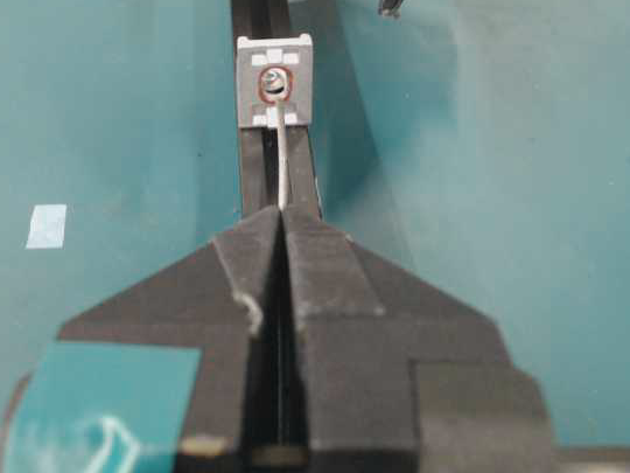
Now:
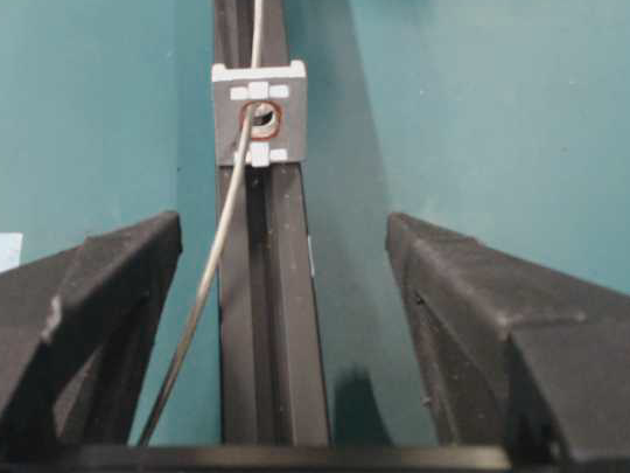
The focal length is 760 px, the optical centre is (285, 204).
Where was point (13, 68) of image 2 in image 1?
[53, 78]
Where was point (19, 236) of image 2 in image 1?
[63, 207]
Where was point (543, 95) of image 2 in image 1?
[512, 96]
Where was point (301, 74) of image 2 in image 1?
[308, 42]
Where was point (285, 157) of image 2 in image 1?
[295, 120]
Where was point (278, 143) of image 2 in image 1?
[289, 107]
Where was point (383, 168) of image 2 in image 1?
[376, 153]
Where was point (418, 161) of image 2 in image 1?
[406, 148]
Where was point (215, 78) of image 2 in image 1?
[240, 46]
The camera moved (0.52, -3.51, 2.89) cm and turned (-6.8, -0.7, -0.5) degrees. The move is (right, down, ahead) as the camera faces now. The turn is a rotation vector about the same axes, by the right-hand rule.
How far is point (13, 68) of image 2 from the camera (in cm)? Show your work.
Same point in image 1: (53, 78)
Lens distortion: small
With the camera's turn undone = (53, 78) rotated by (6.8, 0.7, 0.5) degrees = (58, -18)
Disparity in y = -18 - 68 = -86 px
Pixels from centre = -18 - 204 = -222 px
Depth = (focal length * move down - pixels from centre * move ahead) / disparity = (760 * (-3.51) - (-222) * 2.89) / (-86) = (-2667.6 - (-641.58)) / (-86) = -2026.02 / (-86) = 23.6 cm
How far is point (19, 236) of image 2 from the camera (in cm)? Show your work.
Same point in image 1: (63, 207)
Lens distortion: small
With the camera's turn undone = (63, 207) rotated by (6.8, 0.7, 0.5) degrees = (72, 115)
Disparity in y = 115 - 236 = -121 px
Pixels from centre = 115 - 204 = -89 px
Depth = (focal length * move down - pixels from centre * move ahead) / disparity = (760 * (-3.51) - (-89) * 2.89) / (-121) = (-2667.6 - (-257.21)) / (-121) = -2410.39 / (-121) = 19.9 cm
